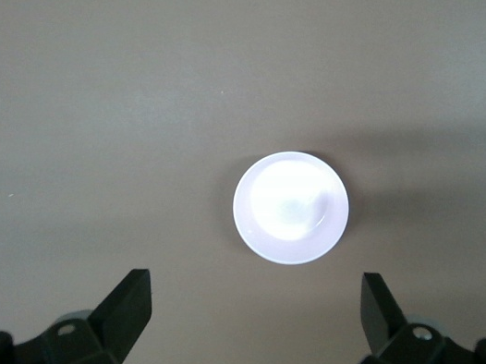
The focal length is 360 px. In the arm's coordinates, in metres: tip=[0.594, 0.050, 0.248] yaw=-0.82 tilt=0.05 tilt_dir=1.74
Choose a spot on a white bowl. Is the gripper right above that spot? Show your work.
White bowl: pixel (291, 199)
Spot straight below the gripper: (280, 198)
Error right in the picture ≈ 0.013 m
Error up in the picture ≈ -0.001 m
Picture right, in the arm's axes = (cos(yaw), sin(yaw)) = (cos(-0.82), sin(-0.82)) = (0.682, -0.731)
Picture up, in the arm's axes = (-sin(yaw), cos(yaw)) = (0.731, 0.682)
Move = error right × picture right + error up × picture up = 0.013 × (0.682, -0.731) + (-0.001) × (0.731, 0.682) = (0.008, -0.010) m
Goal = tip + move = (0.594, 0.050) + (0.008, -0.010) = (0.602, 0.040) m
Distance to move = √(0.008² + (-0.010)²) = 0.013 m
Lined up (within 0.02 m)? 0.013 < 0.02, so yes
